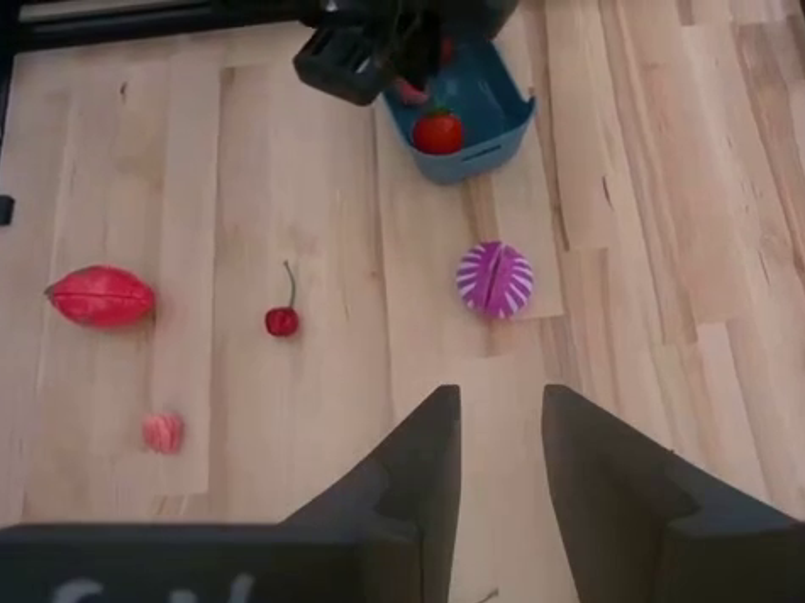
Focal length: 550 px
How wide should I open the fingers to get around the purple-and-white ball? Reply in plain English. The span of the purple-and-white ball from edge to edge is 5.6 cm.
